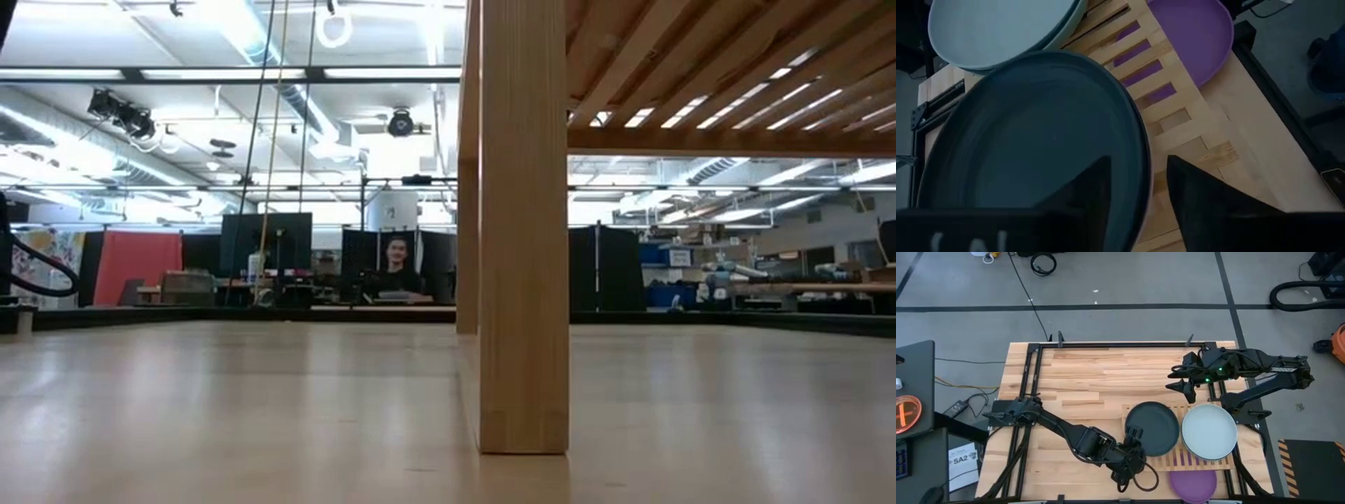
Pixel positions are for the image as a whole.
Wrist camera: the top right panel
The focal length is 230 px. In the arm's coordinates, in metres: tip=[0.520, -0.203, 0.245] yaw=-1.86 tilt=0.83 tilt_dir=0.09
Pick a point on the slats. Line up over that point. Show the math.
Slats: at (1161, 50)
Where the gripper would land: (1150, 173)
Offset right in the image: about 0.004 m
Offset up in the image: about 0.121 m
Image right, in the arm's axes = (cos(yaw), sin(yaw)) = (cos(-1.86), sin(-1.86)) = (-0.285, -0.958)
Image up, in the arm's axes = (-sin(yaw), cos(yaw)) = (0.958, -0.285)
Move = offset right * image right + offset up * image up = 0.004 * (-0.285, -0.958) + 0.121 * (0.958, -0.285) = (0.115, -0.038) m
Target = tip + move = (0.520, -0.203) + (0.115, -0.038) = (0.635, -0.241) m
Distance to move = sqrt(0.115^2 + (-0.038)^2) = 0.121 m
Lined up before moving (within 0.02 m)? 0.121 >= 0.02, so no
